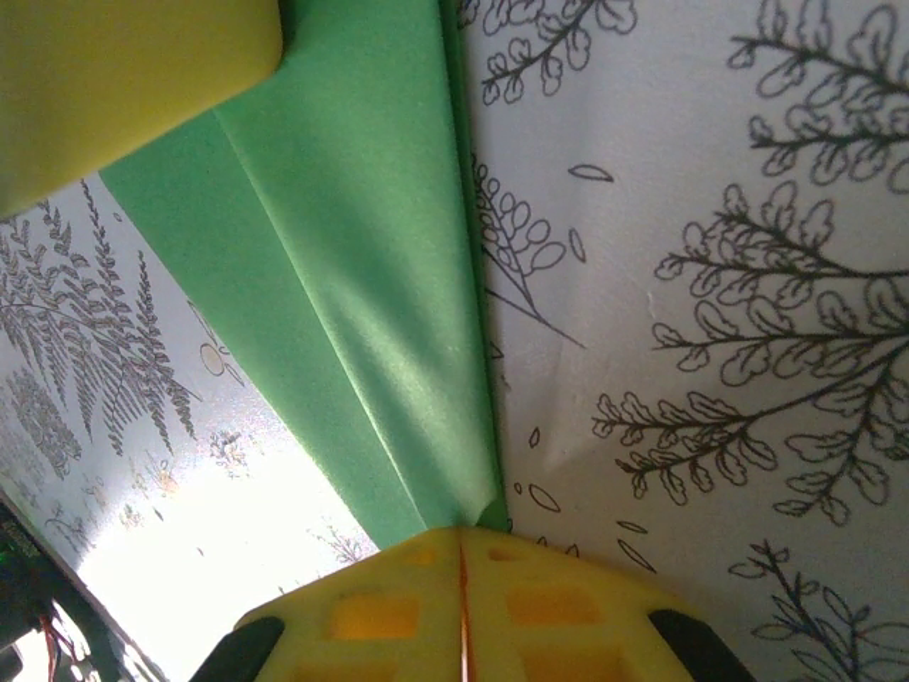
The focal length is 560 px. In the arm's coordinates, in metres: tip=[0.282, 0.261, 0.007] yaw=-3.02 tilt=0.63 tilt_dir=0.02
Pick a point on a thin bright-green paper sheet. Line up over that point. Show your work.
Thin bright-green paper sheet: at (301, 206)
Where the gripper would land: (466, 551)
Error right in the picture: about -0.025 m
Error up in the picture: about 0.056 m
Picture right, in the arm's axes = (cos(yaw), sin(yaw)) = (cos(-3.02), sin(-3.02)) = (-0.993, -0.121)
Picture up, in the arm's axes = (-sin(yaw), cos(yaw)) = (0.121, -0.993)
Move = error right * picture right + error up * picture up = -0.025 * (-0.993, -0.121) + 0.056 * (0.121, -0.993) = (0.032, -0.053) m
Goal = tip + move = (0.282, 0.261) + (0.032, -0.053) = (0.314, 0.208) m
Length of the move = sqrt(0.032^2 + (-0.053)^2) = 0.062 m
Lined up before the move (within 0.02 m)? 0.062 >= 0.02, so no
